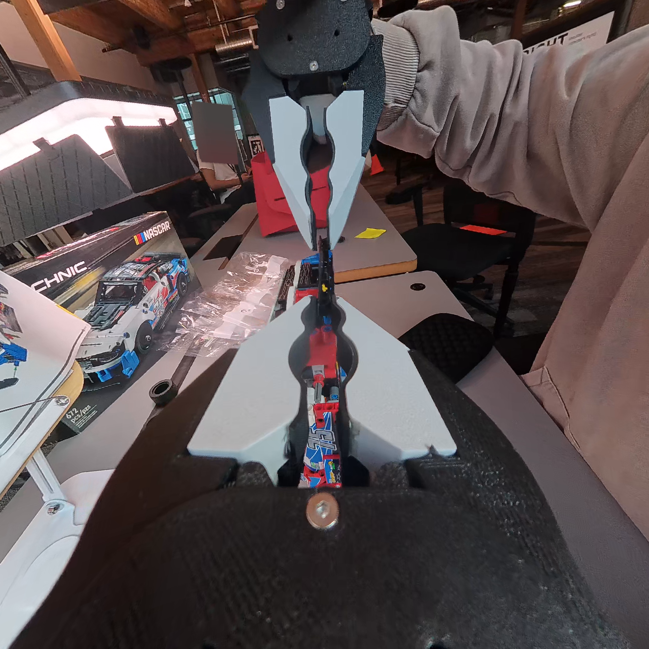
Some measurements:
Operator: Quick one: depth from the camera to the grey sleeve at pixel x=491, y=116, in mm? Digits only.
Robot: 306
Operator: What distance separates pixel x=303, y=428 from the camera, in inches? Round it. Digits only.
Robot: 3
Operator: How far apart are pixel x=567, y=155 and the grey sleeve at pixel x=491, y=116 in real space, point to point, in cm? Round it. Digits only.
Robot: 9
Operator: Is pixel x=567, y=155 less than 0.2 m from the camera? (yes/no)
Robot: No.
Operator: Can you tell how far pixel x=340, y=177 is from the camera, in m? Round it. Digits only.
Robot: 0.19
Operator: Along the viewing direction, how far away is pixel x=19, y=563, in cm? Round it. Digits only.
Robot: 32
